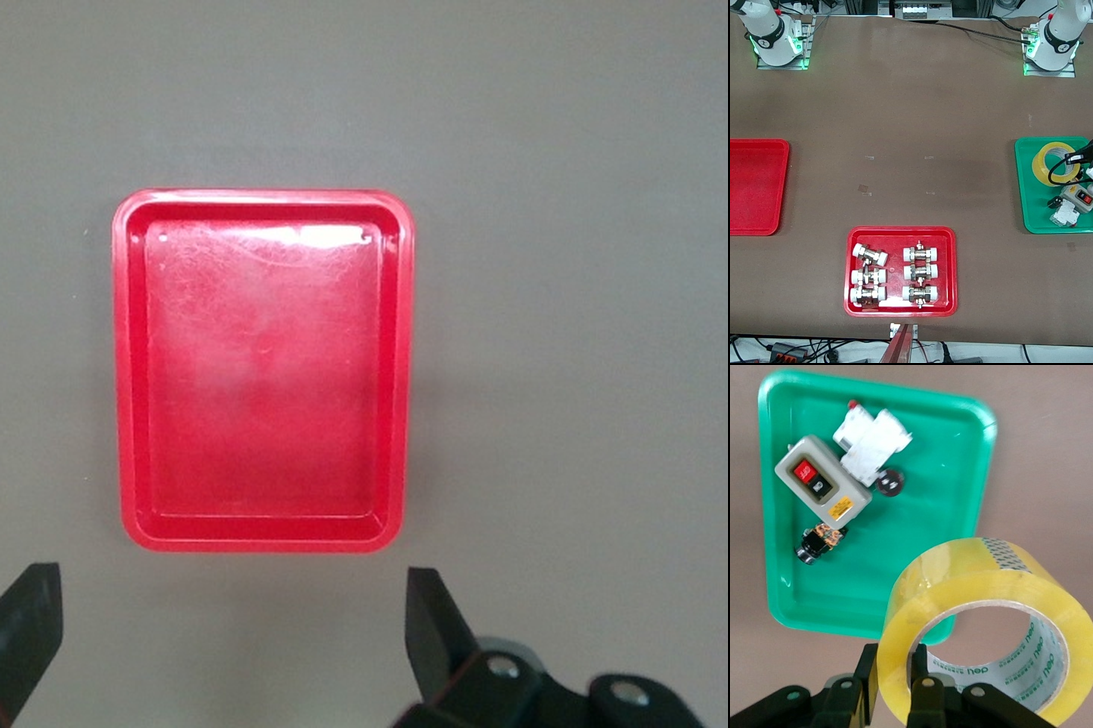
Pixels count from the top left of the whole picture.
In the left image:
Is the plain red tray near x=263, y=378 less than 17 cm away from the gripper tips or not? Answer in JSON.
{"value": false}
